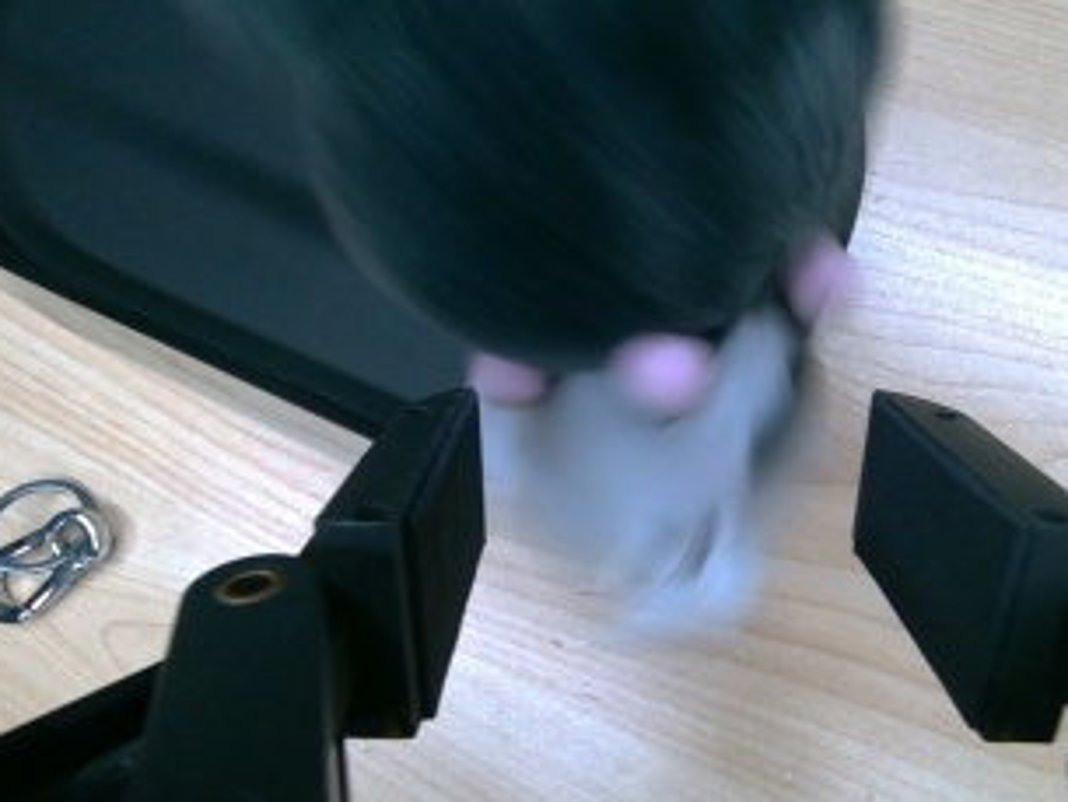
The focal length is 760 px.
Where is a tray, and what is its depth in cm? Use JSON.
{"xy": [92, 194], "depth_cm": 24.1}
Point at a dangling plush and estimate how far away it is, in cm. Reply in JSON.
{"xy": [639, 264], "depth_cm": 9.8}
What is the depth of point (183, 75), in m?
0.238
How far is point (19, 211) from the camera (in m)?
0.246
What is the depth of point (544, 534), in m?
0.208
